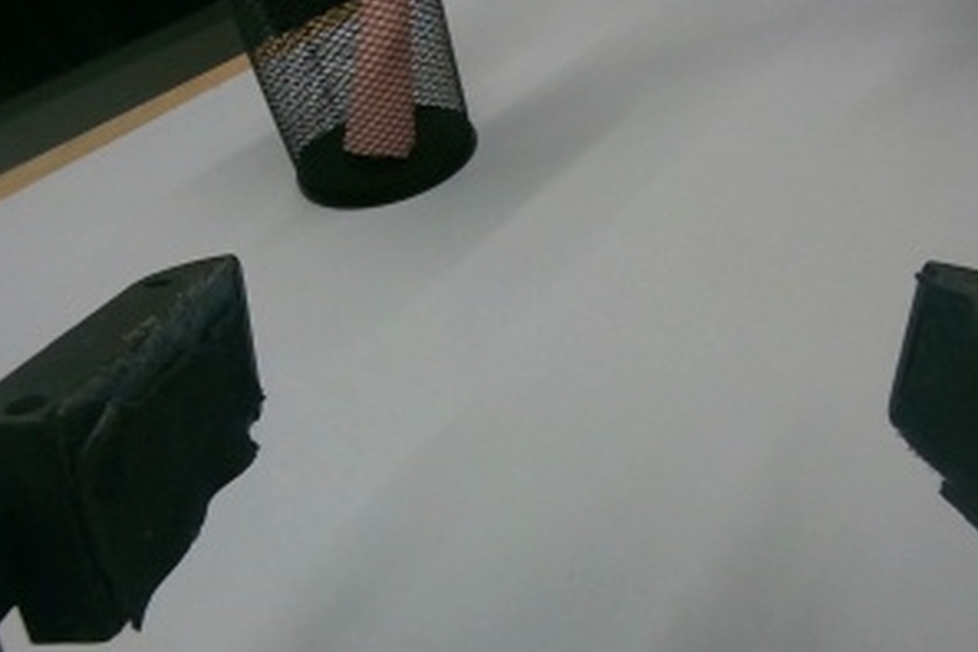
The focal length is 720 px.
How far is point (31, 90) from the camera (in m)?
1.511
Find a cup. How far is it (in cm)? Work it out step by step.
Location: (344, 64)
Endpoints: (255, 74), (448, 35)
Span in pixels = √((448 - 255)² + (74 - 35)²) = 197 px
True span ≈ 7.7 cm
Distance = focal length × true span / span in pixels = 720 × 7.7 / 197 = 28.1 cm
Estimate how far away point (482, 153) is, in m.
0.322
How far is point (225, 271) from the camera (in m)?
0.091
